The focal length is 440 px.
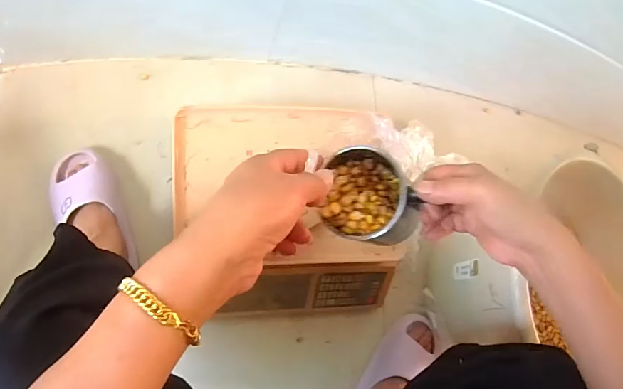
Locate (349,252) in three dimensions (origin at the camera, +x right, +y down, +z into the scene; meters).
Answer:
(0.055, 0.082, 0.626)

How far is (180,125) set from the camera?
60.0 cm

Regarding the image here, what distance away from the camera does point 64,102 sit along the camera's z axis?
0.69 meters

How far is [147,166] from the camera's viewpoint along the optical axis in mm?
691

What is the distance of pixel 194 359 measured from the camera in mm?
663

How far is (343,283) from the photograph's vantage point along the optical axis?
66.6 cm

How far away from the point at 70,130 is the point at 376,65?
1.835ft

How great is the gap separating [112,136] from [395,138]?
47.1 cm

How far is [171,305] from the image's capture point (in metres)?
0.21

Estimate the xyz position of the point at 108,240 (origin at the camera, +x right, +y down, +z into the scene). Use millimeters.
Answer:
(-271, 56, 544)

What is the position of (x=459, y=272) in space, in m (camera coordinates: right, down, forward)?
(0.225, 0.108, 0.629)

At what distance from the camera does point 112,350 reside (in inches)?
7.73

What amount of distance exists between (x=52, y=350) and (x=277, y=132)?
18.47 inches

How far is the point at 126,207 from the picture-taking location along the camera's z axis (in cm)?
64.8

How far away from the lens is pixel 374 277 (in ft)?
2.21
